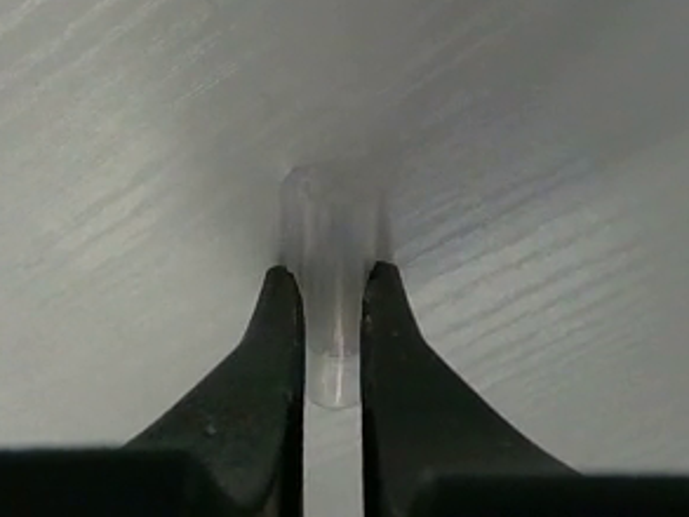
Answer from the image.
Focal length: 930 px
- how far away is the spot at (313,125) from the camera in this shot
Answer in metres. Digits only.
= 0.134
- The spot at (400,200) — depth (metres)? Digits only.
= 0.142
- checking depth order, the spot at (452,450) or the spot at (633,69) nearer the camera?
= spot at (452,450)
- Tell me the distance from the viewpoint to the spot at (55,149). Answer in metres. Digits only.
= 0.134
- Pick the nearer of the spot at (144,76) and the spot at (104,367).
= spot at (144,76)
- I'm wondering how far the spot at (104,367) is from the spot at (313,125). Answer in metres. Digits only.
= 0.059
